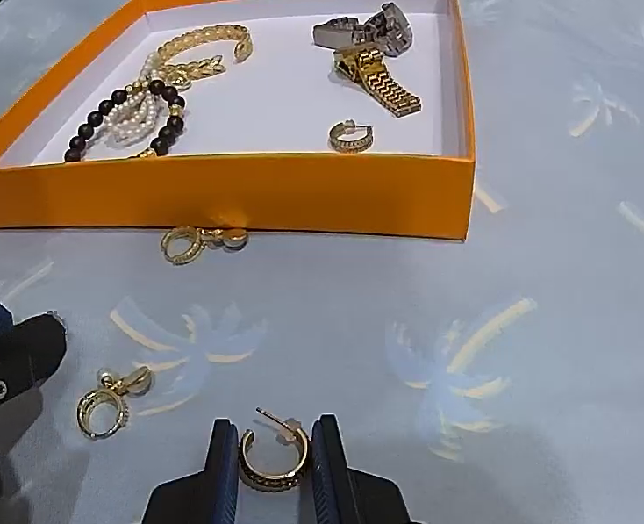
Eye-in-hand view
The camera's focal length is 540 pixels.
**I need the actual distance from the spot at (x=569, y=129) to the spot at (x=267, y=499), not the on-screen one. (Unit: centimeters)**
approximately 18.8 centimeters

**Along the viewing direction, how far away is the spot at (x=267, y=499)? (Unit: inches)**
approximately 4.7 inches

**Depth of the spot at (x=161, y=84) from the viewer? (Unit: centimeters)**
approximately 24.8 centimeters

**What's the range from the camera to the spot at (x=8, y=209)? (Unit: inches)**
approximately 7.9 inches

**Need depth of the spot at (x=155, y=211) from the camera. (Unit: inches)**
approximately 7.4 inches

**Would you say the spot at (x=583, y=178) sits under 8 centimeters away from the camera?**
no

